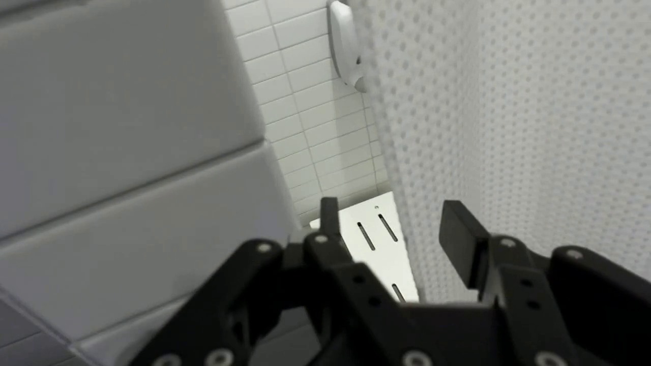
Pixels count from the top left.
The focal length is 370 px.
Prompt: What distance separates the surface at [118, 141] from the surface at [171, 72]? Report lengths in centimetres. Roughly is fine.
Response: 4 cm

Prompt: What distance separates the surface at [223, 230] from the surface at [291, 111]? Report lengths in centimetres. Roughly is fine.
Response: 115 cm

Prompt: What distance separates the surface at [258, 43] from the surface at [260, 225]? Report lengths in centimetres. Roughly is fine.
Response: 105 cm

